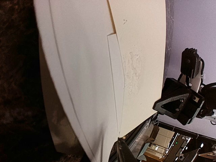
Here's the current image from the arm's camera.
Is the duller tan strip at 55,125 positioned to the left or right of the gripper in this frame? left
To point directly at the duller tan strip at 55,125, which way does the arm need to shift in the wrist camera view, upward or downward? up
